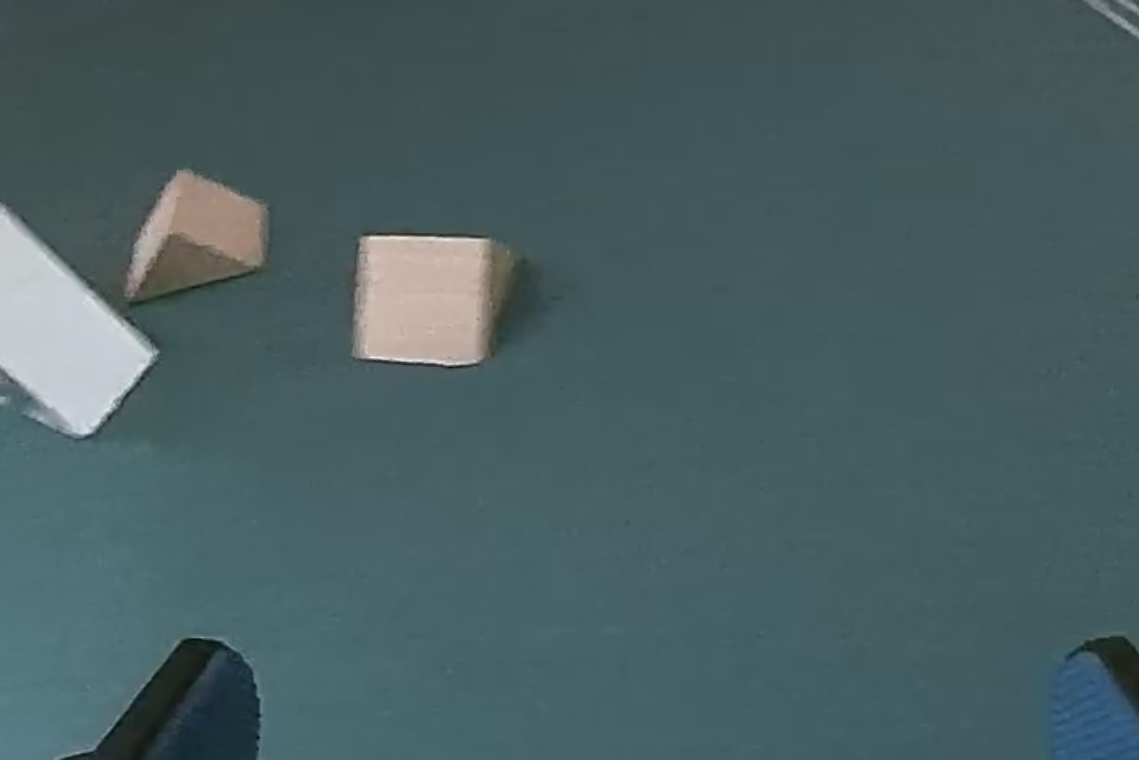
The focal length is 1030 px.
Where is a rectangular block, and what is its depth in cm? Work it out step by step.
Pixel: (428, 300)
Edge pixels: (429, 362), (437, 237)
Span in pixels = sqrt((437 - 429)^2 + (362 - 237)^2) = 125 px
True span ≈ 2.8 cm
Depth = focal length * true span / span in pixels = 1030 * 2.8 / 125 = 23.1 cm
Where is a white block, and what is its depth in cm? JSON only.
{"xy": [32, 330], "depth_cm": 21.2}
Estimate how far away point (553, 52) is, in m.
0.338
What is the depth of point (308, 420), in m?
0.218
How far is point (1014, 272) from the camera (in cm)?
24.4
